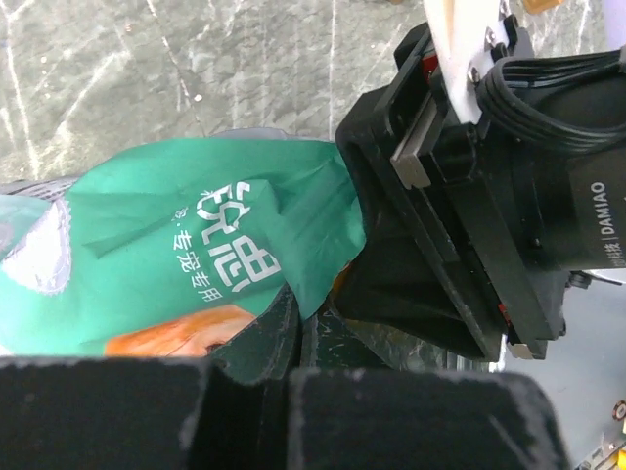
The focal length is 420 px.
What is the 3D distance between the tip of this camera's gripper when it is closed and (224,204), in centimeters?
4.3

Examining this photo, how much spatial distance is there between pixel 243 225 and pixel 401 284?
66mm

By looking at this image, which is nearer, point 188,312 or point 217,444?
point 217,444

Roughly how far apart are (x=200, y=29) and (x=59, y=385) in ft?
1.421

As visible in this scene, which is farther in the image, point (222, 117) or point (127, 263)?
point (222, 117)

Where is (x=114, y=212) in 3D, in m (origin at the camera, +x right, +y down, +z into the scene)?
(-0.080, -0.009, 0.172)

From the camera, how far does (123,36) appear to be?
382 mm

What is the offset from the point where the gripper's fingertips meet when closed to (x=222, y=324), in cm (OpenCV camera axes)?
(-3.3, 1.5, 1.1)

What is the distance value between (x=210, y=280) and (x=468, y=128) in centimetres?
10.5

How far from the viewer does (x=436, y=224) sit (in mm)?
114

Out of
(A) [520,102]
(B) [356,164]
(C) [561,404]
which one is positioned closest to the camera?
(A) [520,102]

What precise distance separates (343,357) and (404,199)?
0.049 meters

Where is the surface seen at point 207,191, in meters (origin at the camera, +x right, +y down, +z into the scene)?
(-0.040, -0.017, 0.162)

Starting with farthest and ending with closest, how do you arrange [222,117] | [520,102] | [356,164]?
[222,117], [356,164], [520,102]

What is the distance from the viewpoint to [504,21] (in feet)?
0.391

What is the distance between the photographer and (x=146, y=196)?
0.171 m

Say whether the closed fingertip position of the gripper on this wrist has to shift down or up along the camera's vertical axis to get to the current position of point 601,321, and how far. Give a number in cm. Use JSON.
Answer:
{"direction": "down", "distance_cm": 12.7}

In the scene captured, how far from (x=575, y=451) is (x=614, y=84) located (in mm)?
845

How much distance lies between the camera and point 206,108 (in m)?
0.416

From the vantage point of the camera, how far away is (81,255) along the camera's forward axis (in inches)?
6.75

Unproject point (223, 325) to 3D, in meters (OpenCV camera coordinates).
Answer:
(-0.034, 0.034, 0.160)

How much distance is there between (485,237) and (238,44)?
38.2cm

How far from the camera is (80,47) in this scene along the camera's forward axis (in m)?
0.371

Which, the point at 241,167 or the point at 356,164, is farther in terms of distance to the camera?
the point at 241,167

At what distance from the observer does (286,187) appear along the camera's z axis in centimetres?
15.4

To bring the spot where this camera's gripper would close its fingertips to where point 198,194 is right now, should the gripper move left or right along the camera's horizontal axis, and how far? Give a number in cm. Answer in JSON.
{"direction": "left", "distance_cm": 4.3}

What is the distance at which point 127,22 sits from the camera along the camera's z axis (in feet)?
1.252
